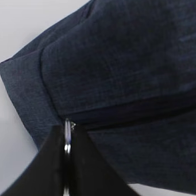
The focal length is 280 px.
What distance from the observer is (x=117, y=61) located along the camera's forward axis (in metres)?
0.135

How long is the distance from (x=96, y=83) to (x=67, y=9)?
166 mm

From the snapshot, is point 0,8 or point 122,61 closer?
point 122,61

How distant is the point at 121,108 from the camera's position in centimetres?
14.5

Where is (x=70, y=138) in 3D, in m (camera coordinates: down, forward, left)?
(0.016, 0.110, 0.011)

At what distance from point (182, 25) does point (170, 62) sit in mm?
16

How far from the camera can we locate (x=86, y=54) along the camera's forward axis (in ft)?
0.463

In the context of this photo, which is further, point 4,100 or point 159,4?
point 4,100

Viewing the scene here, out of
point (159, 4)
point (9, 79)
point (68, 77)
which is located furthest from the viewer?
point (9, 79)

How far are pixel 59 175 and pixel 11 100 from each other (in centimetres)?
14.9

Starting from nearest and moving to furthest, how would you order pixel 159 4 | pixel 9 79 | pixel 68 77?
pixel 159 4
pixel 68 77
pixel 9 79

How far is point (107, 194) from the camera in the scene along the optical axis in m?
0.073

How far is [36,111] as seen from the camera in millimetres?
194

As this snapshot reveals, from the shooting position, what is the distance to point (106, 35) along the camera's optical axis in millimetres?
131

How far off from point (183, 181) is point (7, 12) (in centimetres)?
20.3

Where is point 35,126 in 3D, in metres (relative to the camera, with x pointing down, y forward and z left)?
(0.021, 0.207, 0.046)

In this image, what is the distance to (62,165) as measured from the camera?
9.6cm

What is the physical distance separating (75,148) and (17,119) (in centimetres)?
15.0

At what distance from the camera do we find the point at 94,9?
14.4 cm

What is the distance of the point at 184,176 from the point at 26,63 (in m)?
0.113

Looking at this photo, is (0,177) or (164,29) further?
(0,177)

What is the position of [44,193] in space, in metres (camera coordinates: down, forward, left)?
(0.024, 0.073, 0.014)

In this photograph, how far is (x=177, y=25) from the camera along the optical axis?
11.6 cm
